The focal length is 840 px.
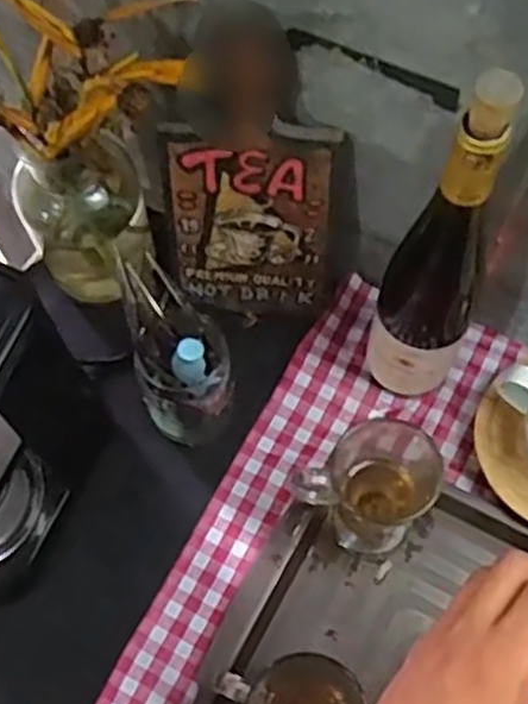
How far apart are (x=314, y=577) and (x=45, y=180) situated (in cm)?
38.3

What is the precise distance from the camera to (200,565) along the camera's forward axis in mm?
683

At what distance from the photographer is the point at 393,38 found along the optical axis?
1.732 ft

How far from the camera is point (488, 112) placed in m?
0.44

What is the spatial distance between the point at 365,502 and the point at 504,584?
0.920 ft

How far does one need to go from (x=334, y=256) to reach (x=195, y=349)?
0.23 m

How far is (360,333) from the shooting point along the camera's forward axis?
30.15 inches

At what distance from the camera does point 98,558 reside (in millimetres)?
677

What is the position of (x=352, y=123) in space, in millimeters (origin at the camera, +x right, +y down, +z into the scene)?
(64, -166, 618)

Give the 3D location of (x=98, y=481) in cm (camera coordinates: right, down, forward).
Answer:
(-14.0, 10.9, 69.9)

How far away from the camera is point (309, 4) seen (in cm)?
54.0

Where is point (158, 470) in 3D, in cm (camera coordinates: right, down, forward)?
(-8.9, 10.0, 70.2)

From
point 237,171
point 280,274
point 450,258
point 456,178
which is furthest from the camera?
point 280,274

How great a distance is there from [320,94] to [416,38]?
0.10m

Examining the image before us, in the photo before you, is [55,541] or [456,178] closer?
[456,178]

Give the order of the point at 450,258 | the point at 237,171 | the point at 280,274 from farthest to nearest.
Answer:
the point at 280,274, the point at 237,171, the point at 450,258

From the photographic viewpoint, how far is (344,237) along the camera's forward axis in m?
0.72

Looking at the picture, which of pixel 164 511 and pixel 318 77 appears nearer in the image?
pixel 318 77

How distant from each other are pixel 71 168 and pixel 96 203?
0.136 feet

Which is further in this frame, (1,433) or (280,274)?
(280,274)

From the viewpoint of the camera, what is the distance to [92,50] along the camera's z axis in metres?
0.54

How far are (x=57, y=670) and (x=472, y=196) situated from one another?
466 mm

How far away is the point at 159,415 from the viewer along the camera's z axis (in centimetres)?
70.6
